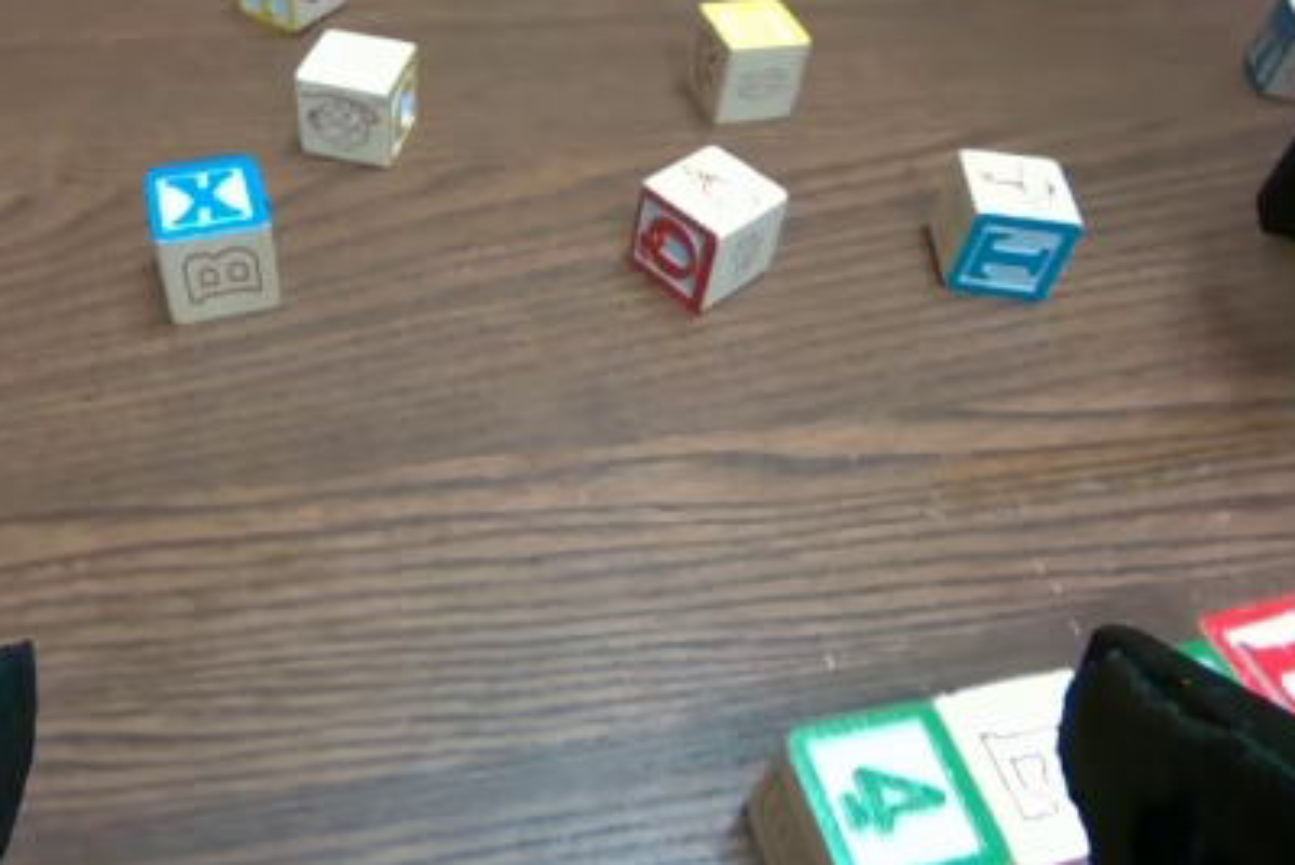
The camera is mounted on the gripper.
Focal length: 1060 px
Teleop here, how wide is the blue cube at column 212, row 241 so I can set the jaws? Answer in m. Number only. 0.029
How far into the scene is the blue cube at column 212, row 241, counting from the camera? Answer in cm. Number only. 26.8
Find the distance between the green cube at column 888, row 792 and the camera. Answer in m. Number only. 0.172
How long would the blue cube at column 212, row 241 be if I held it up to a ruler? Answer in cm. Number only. 4.1
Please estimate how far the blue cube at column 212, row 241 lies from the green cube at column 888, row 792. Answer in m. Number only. 0.194
